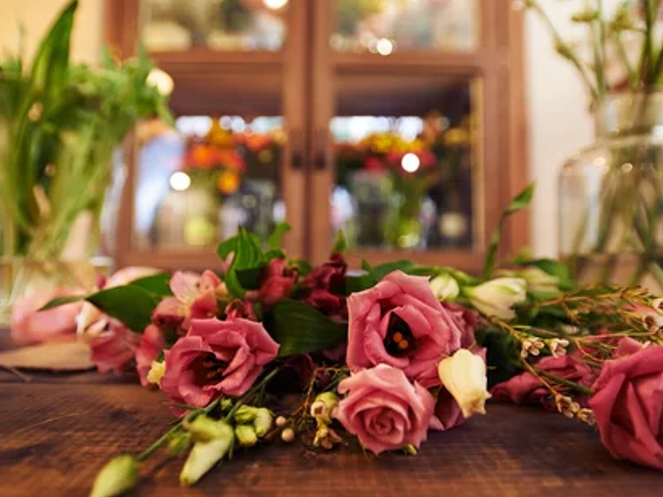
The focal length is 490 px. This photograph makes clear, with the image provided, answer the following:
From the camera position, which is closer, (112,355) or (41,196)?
(112,355)

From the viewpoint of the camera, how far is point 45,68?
686mm

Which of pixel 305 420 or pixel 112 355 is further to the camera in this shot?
pixel 112 355

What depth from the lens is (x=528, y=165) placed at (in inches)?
62.8

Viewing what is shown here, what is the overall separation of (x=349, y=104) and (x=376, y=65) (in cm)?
16

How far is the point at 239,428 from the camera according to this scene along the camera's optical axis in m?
0.24

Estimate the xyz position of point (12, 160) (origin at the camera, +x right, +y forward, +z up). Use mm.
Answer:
(-473, 723, 130)

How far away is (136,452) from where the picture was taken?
0.25 metres

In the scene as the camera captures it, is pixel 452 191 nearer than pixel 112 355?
No

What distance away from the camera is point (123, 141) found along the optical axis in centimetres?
82

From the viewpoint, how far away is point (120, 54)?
1.55m

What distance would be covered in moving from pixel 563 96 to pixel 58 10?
5.37 feet

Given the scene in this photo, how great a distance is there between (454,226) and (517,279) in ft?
4.24

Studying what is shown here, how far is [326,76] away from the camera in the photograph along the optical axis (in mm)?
1559

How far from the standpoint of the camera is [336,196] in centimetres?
160

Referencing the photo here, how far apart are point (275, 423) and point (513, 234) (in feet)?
4.79

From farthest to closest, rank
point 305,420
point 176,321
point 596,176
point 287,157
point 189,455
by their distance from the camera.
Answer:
point 287,157, point 596,176, point 176,321, point 305,420, point 189,455

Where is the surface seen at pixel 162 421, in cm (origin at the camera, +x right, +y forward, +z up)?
(-10, 30, -11)

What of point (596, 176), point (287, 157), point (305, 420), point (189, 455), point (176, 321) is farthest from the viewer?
point (287, 157)

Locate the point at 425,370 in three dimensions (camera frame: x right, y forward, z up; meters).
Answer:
(0.05, 0.26, -0.07)

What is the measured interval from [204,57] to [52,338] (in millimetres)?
1272

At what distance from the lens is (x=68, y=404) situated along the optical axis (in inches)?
13.0

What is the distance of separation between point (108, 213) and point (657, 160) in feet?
2.73
